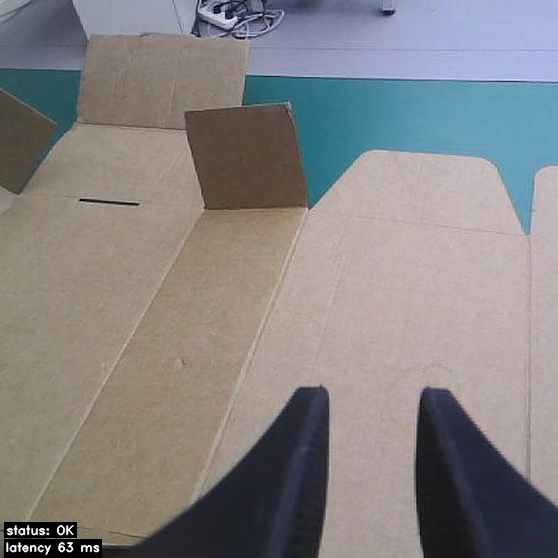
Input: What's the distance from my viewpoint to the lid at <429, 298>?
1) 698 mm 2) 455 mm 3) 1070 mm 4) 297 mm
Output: 2
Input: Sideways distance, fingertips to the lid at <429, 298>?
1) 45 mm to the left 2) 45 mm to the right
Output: 2
